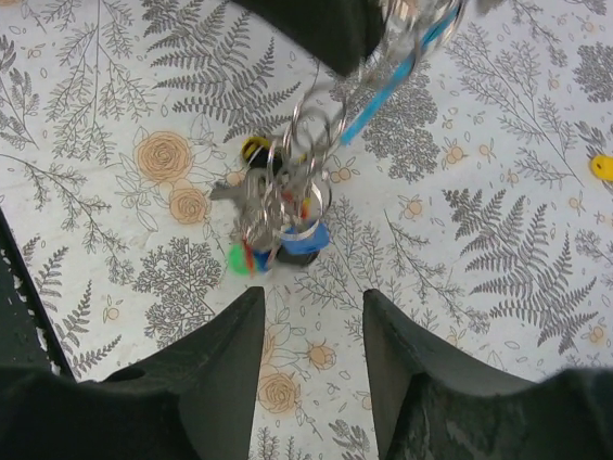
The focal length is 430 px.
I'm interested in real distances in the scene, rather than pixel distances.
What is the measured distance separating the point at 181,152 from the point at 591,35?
1.228ft

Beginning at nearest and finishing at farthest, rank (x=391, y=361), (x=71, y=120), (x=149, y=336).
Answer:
(x=391, y=361) < (x=149, y=336) < (x=71, y=120)

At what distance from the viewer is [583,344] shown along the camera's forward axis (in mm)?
322

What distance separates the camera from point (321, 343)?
11.78 inches

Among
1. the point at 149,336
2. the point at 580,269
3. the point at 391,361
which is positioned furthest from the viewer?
the point at 580,269

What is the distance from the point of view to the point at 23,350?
0.28 meters

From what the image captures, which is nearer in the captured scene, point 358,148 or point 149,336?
point 149,336

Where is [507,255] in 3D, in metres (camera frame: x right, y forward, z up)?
(0.158, 0.329, -0.020)

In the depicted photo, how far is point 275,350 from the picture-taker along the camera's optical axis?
0.29 metres

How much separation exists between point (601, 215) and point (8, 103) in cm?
46.6

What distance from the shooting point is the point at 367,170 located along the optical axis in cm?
32.8

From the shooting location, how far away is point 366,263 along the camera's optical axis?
0.31 metres

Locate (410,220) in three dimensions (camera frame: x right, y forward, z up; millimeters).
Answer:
(80, 325, 7)

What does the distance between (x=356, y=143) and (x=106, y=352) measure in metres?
0.23

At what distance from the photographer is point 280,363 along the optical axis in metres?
0.29

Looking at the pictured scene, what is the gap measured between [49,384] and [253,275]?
0.27m

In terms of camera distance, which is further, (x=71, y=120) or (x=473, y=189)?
(x=473, y=189)

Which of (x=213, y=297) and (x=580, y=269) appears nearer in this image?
(x=213, y=297)

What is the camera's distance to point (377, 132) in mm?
336

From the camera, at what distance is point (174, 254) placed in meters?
0.30

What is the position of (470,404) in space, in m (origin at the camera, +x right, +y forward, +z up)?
(0.018, 0.045, -0.019)

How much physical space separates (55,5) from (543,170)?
0.40 metres

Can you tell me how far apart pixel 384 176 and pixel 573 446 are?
305mm
